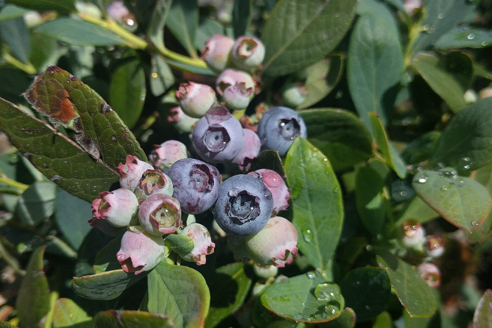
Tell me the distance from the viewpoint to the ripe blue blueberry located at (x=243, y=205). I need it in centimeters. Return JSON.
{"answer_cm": 11.7}

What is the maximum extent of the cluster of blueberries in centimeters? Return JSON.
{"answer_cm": 6.6}

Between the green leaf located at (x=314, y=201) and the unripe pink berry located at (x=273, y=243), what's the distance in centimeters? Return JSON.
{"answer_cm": 2.7}

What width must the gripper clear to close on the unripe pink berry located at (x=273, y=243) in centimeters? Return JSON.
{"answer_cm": 1.4}

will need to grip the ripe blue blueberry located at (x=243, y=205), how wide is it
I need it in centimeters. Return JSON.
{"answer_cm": 1.5}

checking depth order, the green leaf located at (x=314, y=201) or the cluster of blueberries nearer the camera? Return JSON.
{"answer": "cluster of blueberries"}

